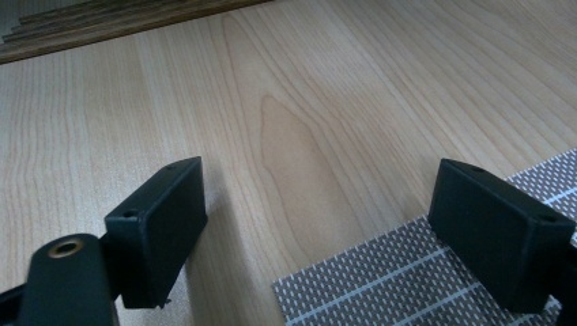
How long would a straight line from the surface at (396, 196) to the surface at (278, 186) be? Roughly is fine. 4 cm
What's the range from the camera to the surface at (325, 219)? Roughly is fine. 10 cm
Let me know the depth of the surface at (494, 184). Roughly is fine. 7 cm
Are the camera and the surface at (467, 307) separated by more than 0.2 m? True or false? false
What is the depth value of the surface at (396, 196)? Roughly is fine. 11 cm
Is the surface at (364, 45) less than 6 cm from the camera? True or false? false
